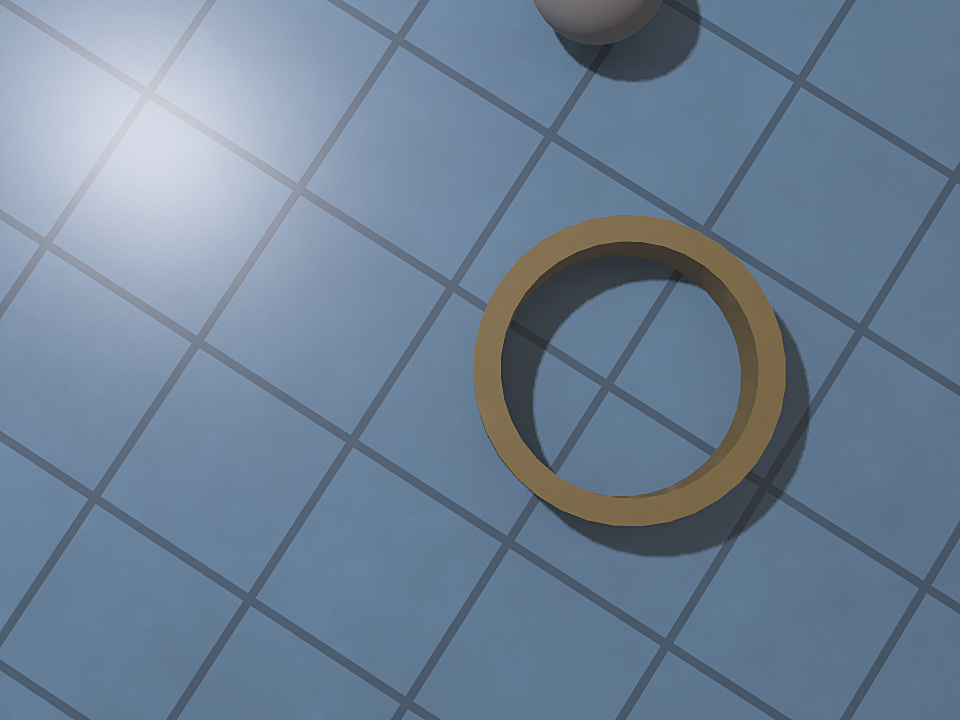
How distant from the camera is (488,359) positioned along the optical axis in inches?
13.92

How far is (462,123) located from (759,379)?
12.4 cm

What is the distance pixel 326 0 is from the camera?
0.388m

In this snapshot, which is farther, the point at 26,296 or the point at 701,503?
the point at 26,296

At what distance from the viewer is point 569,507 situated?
13.77 inches

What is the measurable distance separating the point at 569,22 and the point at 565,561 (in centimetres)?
16.4

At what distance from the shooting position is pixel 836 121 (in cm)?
38.4

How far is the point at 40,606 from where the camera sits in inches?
14.62

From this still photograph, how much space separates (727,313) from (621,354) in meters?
0.035

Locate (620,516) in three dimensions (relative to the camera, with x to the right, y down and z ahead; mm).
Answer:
(41, 46, 350)

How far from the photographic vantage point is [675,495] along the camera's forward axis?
1.149 ft

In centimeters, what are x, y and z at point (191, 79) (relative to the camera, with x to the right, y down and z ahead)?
(-9.3, -9.0, 38.6)

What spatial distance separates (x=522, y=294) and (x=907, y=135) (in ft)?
0.452

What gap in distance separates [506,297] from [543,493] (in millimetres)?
59

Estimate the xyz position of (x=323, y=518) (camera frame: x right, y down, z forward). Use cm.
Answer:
(-4.9, 4.9, 37.4)

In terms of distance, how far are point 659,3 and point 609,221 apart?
0.068m

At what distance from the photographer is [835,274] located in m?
0.380

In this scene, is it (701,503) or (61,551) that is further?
(61,551)

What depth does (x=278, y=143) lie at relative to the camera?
0.384m

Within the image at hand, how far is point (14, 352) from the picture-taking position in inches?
14.89
